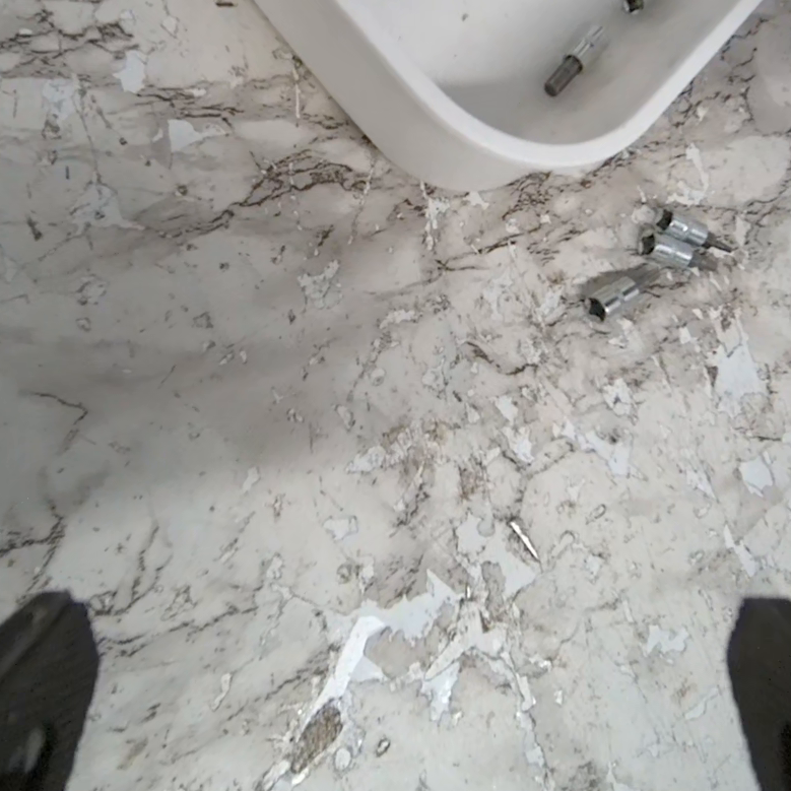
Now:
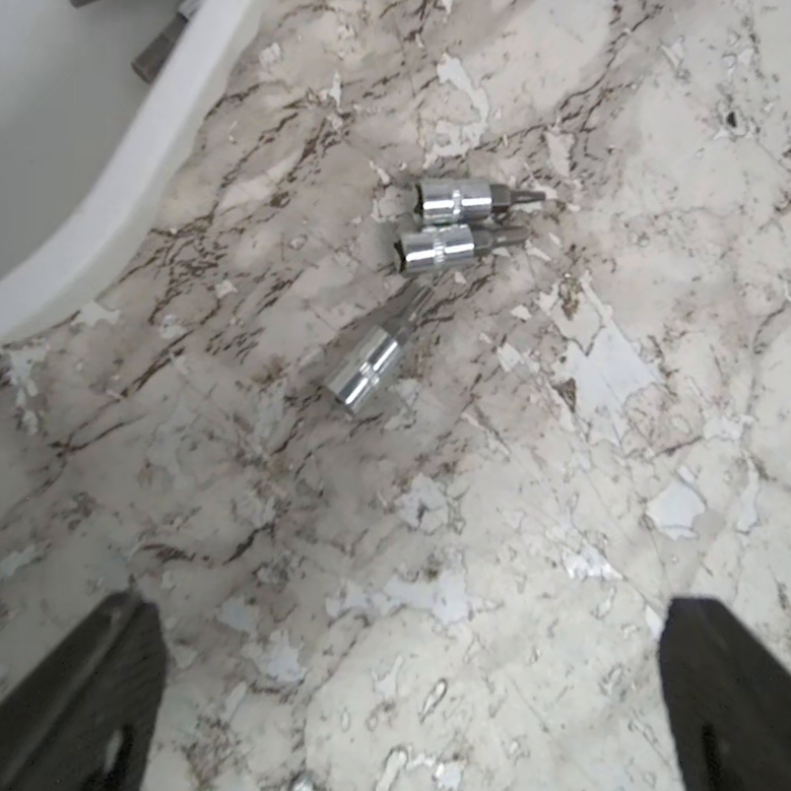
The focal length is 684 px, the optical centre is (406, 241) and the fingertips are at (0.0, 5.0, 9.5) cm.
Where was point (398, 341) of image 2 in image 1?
[635, 293]
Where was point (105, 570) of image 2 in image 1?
[445, 344]
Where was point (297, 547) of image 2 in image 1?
[545, 385]
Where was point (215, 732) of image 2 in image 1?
[477, 468]
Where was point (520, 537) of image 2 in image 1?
[665, 445]
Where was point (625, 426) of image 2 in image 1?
[739, 410]
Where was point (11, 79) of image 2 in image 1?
[475, 50]
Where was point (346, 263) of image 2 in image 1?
[611, 237]
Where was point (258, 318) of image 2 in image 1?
[558, 244]
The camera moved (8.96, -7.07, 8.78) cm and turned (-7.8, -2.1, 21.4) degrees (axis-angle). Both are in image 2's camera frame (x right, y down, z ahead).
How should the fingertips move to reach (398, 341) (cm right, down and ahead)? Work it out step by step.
Match in image 1: (635, 293)
Lens distortion: small
Corrected for the turn = (635, 293) rotated by (7.8, 2.1, -21.4) degrees = (650, 108)
Shift in x = 650 - 398 = 252 px
Pixels from centre = 650 - 406 = 244 px
Depth = (focal length · move right - pixels from centre · move ahead) / shift = (684 · 8.96 - 244 · 8.78) / 252 = (6128.64 - 2142.32) / 252 = 3986.32 / 252 = 15.8 cm
Right of the camera = (x - centre x) · depth / focal length = (398 - 406) · 15.8 / 684 = -0.2 cm
Down from the camera = (y - centre y) · depth / focal length = (341 - 241) · 15.8 / 684 = 2.3 cm
Offset = (right, down, depth) - fingertips = (-0.2, 2.3, 15.8) - (0.0, 5.0, 9.5) = (-0.2, -2.7, 6.3) cm
Between the fingers? no
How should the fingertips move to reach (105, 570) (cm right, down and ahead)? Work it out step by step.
Match in image 1: (445, 344)
Lens distortion: small
Corrected for the turn = (445, 344) rotated by (7.8, 2.1, -21.4) degrees = (487, 227)
Shift in x = 487 - 105 = 382 px
Pixels from centre = 487 - 406 = 81 px
Depth = (focal length · move right - pixels from centre · move ahead) / shift = (684 · 8.96 - 81 · 8.78) / 382 = (6128.64 - 711.18) / 382 = 5417.46 / 382 = 14.2 cm
Right of the camera ≈ -6.3 cm
Down from the camera ≈ 6.4 cm
Offset = (right, down, depth) - fingertips = (-6.3, 6.4, 14.2) - (0.0, 5.0, 9.5) = (-6.3, 1.4, 4.7) cm
Between the fingers? no
